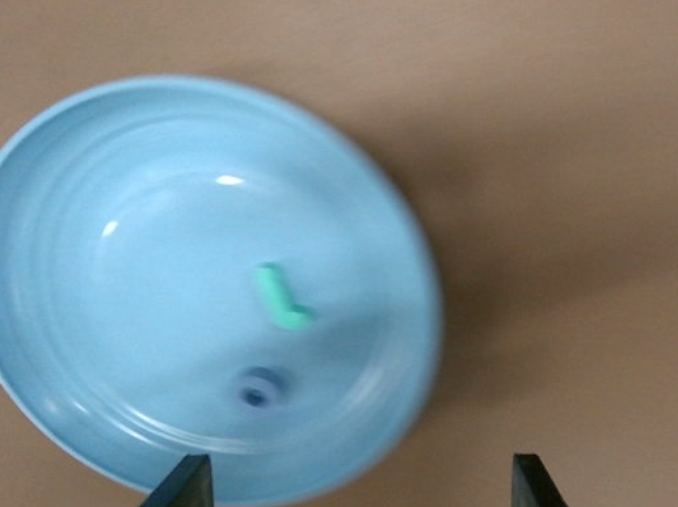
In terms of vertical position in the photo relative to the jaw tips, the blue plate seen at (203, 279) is further up.
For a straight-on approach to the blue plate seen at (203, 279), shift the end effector 0.074 m to the left and 0.054 m up.
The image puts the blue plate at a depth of 0.223 m.
